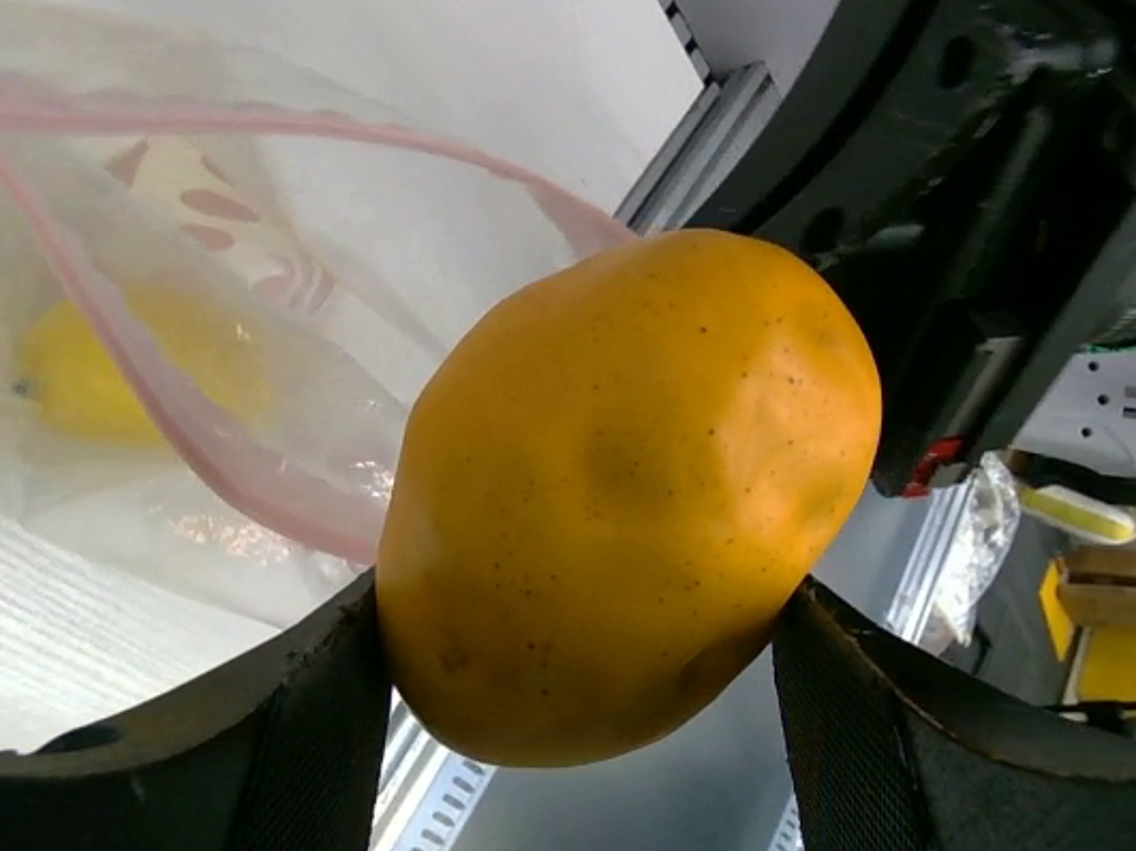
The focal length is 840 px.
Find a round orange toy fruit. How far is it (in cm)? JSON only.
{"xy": [623, 494], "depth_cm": 10.6}
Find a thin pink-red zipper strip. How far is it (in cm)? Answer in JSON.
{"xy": [227, 118], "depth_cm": 37.8}
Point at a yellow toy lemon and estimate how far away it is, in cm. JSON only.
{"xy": [97, 377], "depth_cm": 34.3}
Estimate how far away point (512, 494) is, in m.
0.107
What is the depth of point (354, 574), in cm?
45.1
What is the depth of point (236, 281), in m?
0.382
